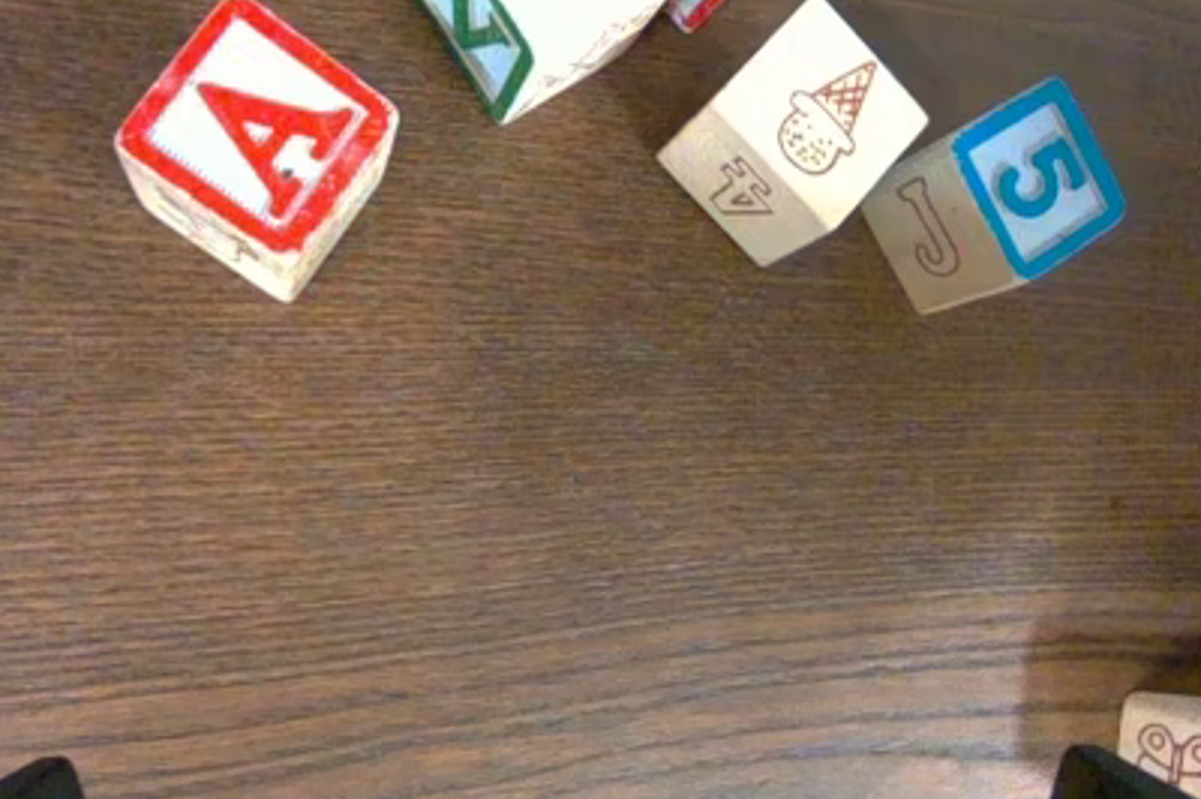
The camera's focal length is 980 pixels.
open gripper how much for the block @ 809,124 (cm)? Just the number.

3.9

